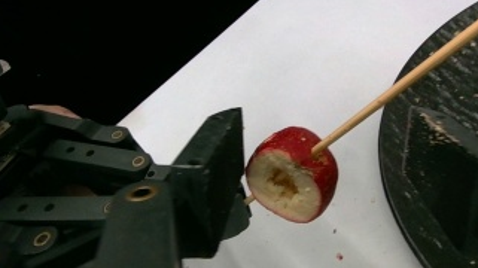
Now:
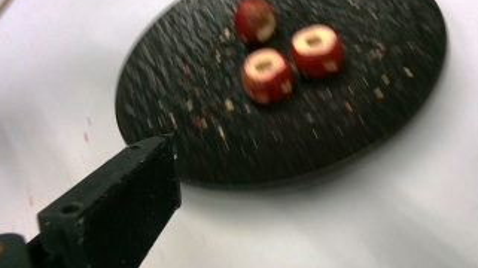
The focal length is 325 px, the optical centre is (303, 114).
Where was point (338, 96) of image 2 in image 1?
out of view
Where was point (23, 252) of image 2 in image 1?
on the gripper
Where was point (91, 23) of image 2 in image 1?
[284, 92]
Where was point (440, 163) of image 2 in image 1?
out of view
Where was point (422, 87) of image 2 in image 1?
out of view
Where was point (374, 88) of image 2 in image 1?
out of view
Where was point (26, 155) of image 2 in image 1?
out of view
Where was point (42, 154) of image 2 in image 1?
out of view
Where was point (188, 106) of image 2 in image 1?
out of view
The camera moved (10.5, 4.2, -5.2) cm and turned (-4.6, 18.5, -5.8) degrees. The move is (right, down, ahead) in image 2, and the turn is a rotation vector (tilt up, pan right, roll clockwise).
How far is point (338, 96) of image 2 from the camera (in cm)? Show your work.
Same point in image 1: out of view, so can't triangulate
Estimated depth ≈ 18.3 cm
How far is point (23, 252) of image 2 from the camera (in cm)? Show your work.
Same point in image 1: it moves with the camera, so can't triangulate
Estimated depth ≈ 5.2 cm
